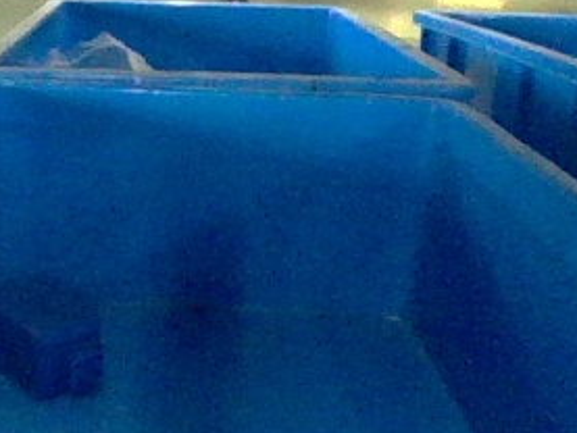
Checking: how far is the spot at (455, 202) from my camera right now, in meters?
0.525 meters

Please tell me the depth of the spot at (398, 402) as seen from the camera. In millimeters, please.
497 millimeters

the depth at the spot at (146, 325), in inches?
21.8 inches

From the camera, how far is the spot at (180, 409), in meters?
0.475 meters

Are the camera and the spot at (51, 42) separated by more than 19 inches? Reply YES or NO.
YES

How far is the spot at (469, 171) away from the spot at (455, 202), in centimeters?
2.6 centimeters

